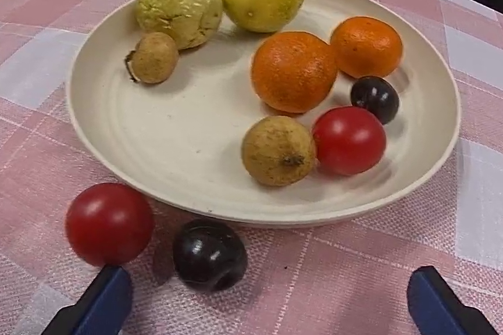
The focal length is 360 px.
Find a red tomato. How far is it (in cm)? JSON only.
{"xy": [349, 140], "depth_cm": 13.1}
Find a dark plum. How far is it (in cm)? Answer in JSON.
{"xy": [375, 99], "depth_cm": 15.4}
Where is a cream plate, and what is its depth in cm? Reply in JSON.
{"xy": [149, 146], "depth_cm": 15.2}
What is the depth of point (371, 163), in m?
0.136
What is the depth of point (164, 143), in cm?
15.4
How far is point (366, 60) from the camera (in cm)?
17.0
